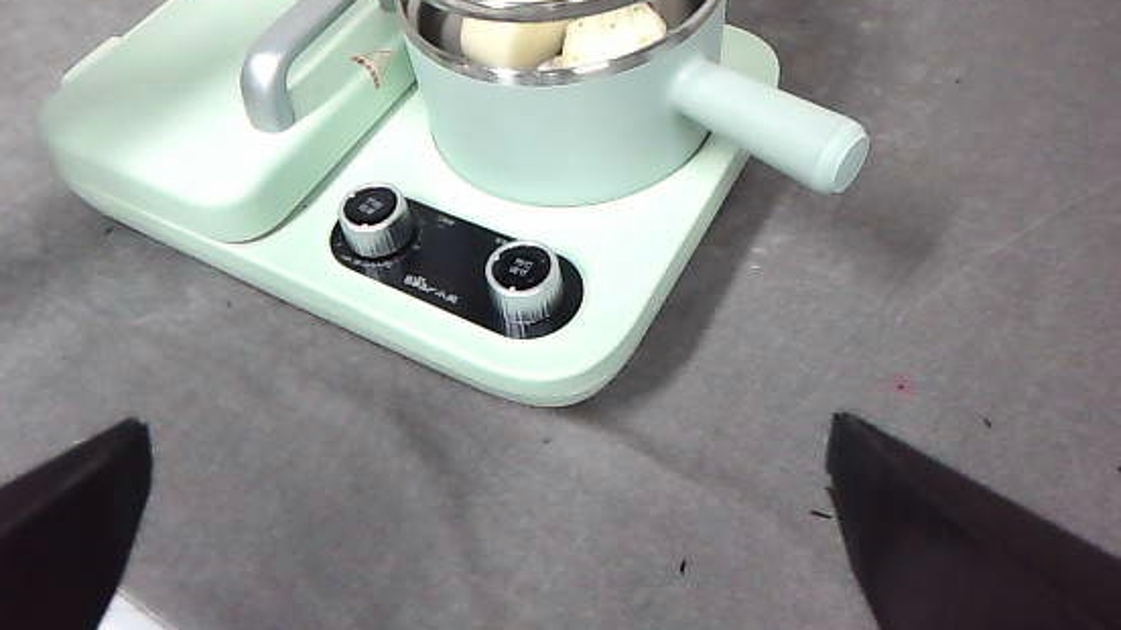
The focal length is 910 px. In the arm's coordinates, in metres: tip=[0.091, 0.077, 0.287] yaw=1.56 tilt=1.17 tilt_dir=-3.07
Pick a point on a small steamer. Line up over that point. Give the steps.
Small steamer: at (565, 129)
Where the gripper would land: below the image
Offset right in the image ≈ 0.005 m
Offset up in the image ≈ 0.253 m
Image right, in the arm's axes = (cos(yaw), sin(yaw)) = (cos(1.56), sin(1.56)) = (0.011, 1.000)
Image up, in the arm's axes = (-sin(yaw), cos(yaw)) = (-1.000, 0.011)
Move = offset right × image right + offset up × image up = 0.005 × (0.011, 1.000) + 0.253 × (-1.000, 0.011) = (-0.253, 0.008) m
New position = tip + move = (0.091, 0.077) + (-0.253, 0.008) = (-0.162, 0.085) m
Length of the move = √((-0.253)² + 0.008²) = 0.253 m
Already lined up (within 0.02 m)? 0.253 ≥ 0.02, so no
